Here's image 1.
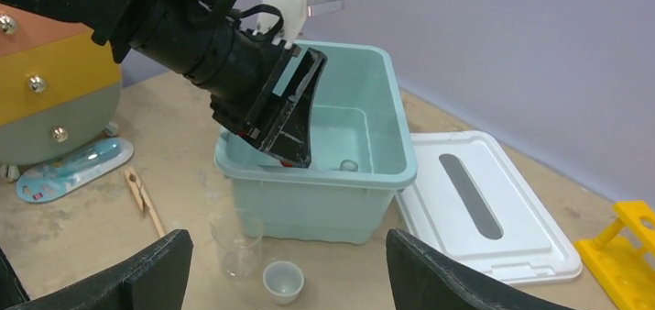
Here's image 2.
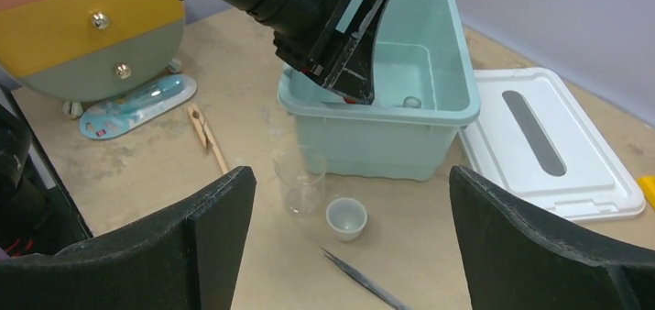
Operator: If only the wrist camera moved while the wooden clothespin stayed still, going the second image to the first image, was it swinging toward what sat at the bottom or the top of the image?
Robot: The top
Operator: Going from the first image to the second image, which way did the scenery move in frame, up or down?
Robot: Up
